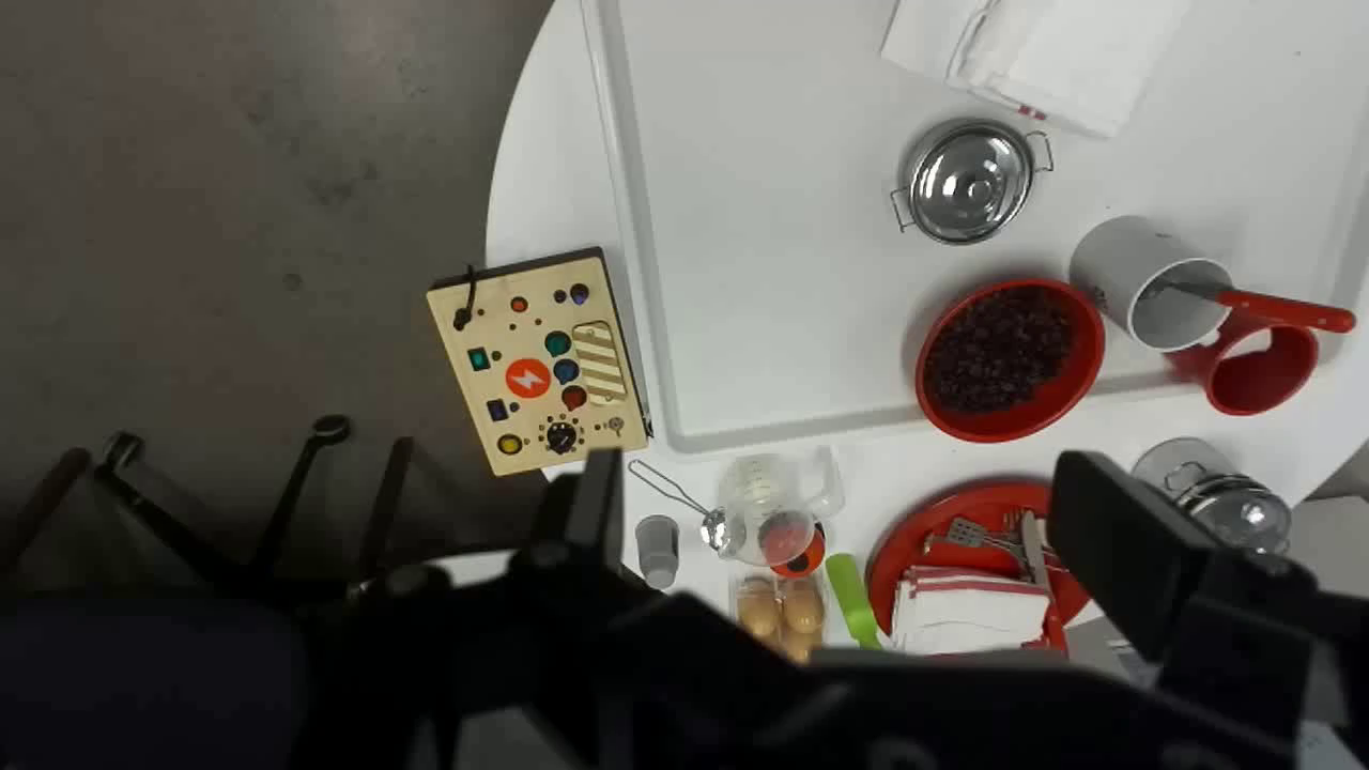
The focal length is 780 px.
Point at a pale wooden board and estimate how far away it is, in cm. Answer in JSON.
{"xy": [502, 349], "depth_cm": 70.8}
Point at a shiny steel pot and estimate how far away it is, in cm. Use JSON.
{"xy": [968, 184], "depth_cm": 61.8}
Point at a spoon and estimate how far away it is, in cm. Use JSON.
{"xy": [1289, 310], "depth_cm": 57.0}
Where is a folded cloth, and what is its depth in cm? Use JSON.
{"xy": [1092, 59], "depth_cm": 58.2}
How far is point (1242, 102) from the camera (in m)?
0.632
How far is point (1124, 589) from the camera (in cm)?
13.3
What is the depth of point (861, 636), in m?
0.792
